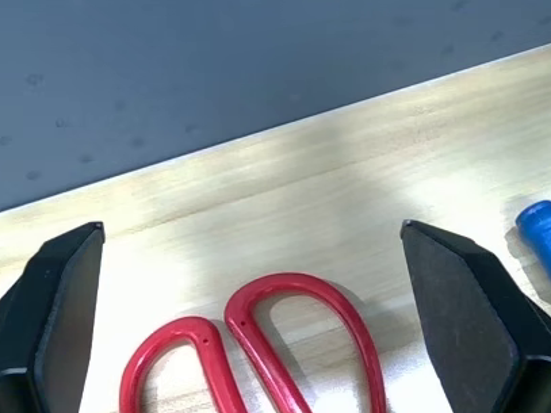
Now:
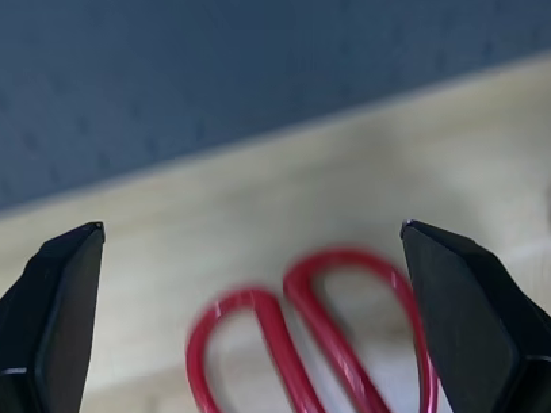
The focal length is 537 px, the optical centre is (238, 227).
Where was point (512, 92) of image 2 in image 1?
[473, 98]
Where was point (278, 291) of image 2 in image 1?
[220, 321]
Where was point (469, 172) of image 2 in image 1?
[425, 186]
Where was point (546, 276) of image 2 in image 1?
hidden
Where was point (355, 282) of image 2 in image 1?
[301, 309]
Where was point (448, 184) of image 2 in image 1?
[403, 200]
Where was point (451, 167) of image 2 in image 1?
[407, 180]
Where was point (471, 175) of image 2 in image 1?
[428, 189]
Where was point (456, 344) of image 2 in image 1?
on the gripper
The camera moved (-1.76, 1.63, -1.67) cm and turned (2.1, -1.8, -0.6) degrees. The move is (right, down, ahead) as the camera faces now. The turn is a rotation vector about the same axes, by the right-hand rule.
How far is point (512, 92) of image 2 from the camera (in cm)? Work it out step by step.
Same point in image 1: (473, 98)
Lens distortion: small
With the camera's turn undone = (473, 98) rotated by (-2.1, 1.8, 0.6) degrees = (493, 120)
Shift in y = 120 − 92 = 28 px
Pixels from centre = 120 − 227 = -107 px
Depth = (focal length × move down − pixels from centre × move ahead) / shift = (537 × 1.63 − (-107) × (-1.67)) / 28 = (875.31 − 178.69) / 28 = 696.62 / 28 = 24.9 cm
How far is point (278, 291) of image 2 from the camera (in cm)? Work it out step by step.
Same point in image 1: (220, 321)
Lens distortion: small
With the camera's turn undone = (220, 321) rotated by (-2.1, 1.8, 0.6) degrees = (236, 341)
Shift in y = 341 − 291 = 50 px
Pixels from centre = 341 − 227 = 114 px
Depth = (focal length × move down − pixels from centre × move ahead) / shift = (537 × 1.63 − 114 × (-1.67)) / 50 = (875.31 − (-190.38)) / 50 = 1065.69 / 50 = 21.3 cm
